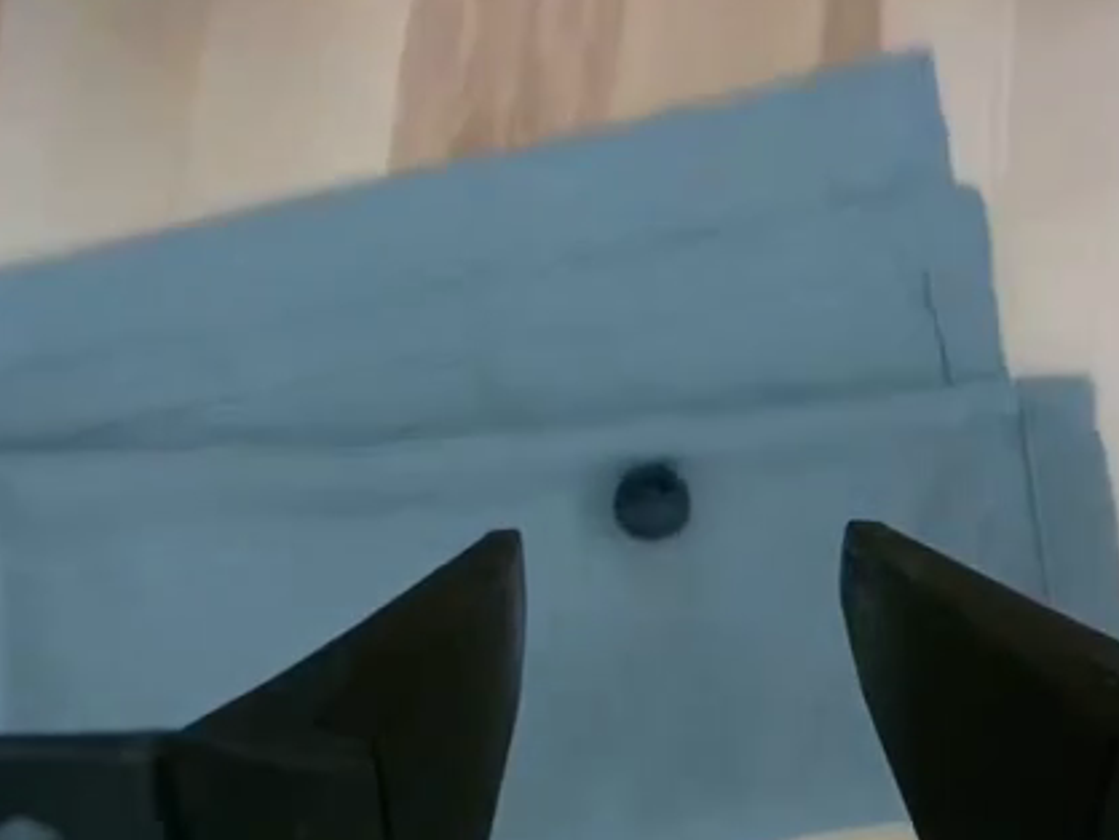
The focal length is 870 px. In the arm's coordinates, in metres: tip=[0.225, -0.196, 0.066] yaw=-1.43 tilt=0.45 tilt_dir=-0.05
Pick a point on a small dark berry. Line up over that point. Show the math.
Small dark berry: at (651, 501)
Going straight down, the gripper lands at: (622, 539)
Offset right in the image: about 0.005 m
Offset up in the image: about 0.008 m
Image right, in the arm's axes = (cos(yaw), sin(yaw)) = (cos(-1.43), sin(-1.43)) = (0.140, -0.990)
Image up, in the arm's axes = (-sin(yaw), cos(yaw)) = (0.990, 0.140)
Move = offset right * image right + offset up * image up = 0.005 * (0.140, -0.990) + 0.008 * (0.990, 0.140) = (0.009, -0.004) m
Goal = tip + move = (0.225, -0.196) + (0.009, -0.004) = (0.234, -0.200) m
Length of the move = sqrt(0.009^2 + (-0.004)^2) = 0.010 m
Lined up before moving (within 0.02 m)? 0.010 < 0.02, so yes
